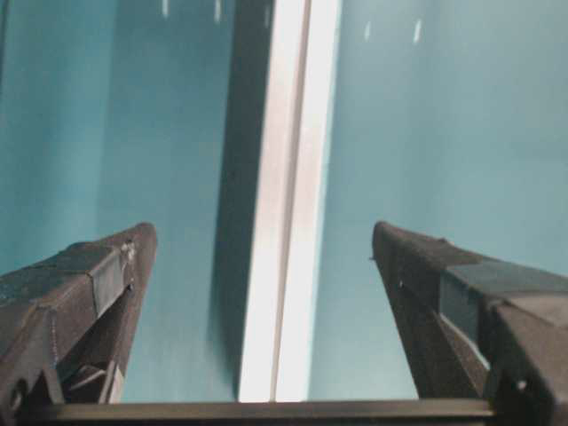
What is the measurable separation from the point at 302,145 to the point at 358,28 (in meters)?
0.079

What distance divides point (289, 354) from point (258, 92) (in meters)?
0.152

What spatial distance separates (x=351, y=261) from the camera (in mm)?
324

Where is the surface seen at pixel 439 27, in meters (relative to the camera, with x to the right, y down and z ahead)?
(0.099, -0.109, 0.337)

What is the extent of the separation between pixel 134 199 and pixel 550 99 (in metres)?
0.250

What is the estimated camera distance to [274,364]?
12.70 inches

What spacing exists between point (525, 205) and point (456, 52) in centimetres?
9.9

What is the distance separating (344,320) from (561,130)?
170 mm

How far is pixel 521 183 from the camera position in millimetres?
329

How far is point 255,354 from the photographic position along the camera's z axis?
0.321m

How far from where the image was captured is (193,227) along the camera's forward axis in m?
0.322

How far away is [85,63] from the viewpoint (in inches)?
12.84

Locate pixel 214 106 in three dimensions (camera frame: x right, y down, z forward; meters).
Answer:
(-0.035, -0.060, 0.329)

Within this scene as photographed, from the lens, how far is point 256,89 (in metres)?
0.331

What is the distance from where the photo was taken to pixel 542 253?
12.90 inches

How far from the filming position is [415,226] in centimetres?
32.7

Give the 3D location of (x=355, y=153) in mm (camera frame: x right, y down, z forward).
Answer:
(47, -33, 327)
